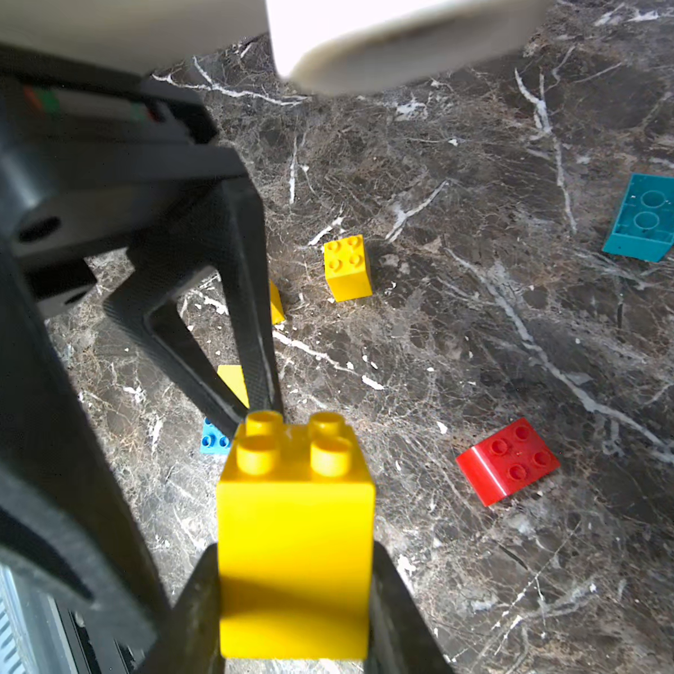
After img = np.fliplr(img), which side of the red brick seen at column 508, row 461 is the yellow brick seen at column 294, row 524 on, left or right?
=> right
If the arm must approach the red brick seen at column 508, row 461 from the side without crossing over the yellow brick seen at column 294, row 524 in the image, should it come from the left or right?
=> right
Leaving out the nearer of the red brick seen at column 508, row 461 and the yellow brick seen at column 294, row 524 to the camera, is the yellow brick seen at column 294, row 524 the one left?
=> no
